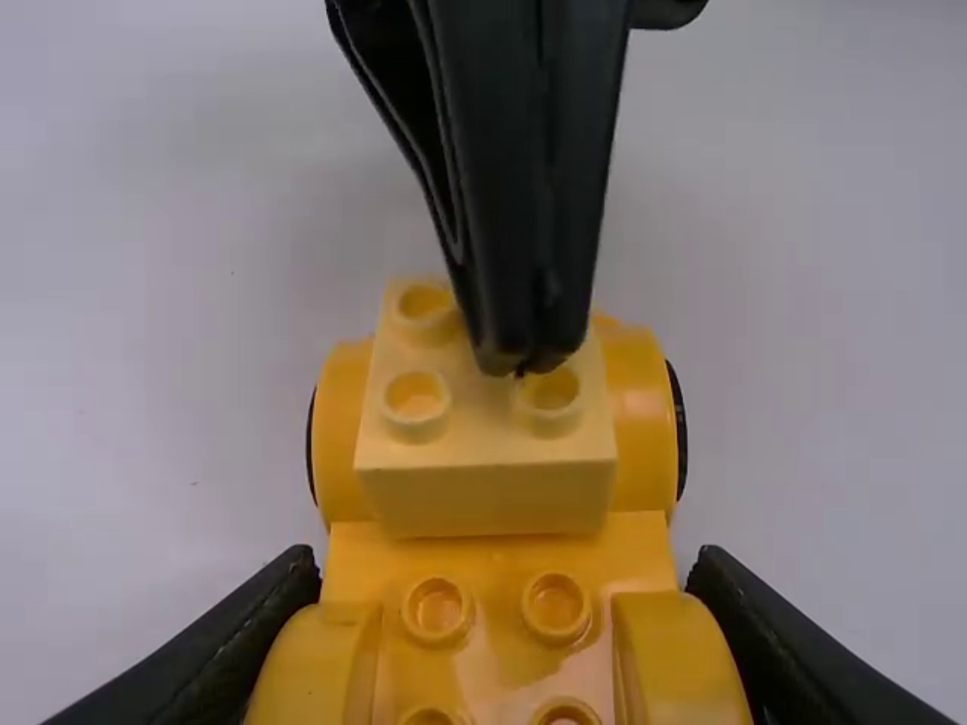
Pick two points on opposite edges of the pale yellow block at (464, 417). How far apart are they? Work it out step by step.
Actual size ≈ 3.4 cm
Edges: (365, 400), (615, 444)
Apparent size = sqrt((615 - 365)^2 + (444 - 400)^2) = 254 px
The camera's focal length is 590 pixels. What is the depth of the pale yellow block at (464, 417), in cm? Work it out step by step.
Depth = focal length * actual size / apparent size = 590 * 3.4 / 254 = 7.9 cm
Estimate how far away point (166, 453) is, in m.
0.121
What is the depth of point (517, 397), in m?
0.076
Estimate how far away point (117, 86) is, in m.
0.220
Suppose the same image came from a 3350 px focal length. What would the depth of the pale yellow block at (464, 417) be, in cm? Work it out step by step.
Depth = focal length * actual size / apparent size = 3350 * 3.4 / 254 = 44.8 cm
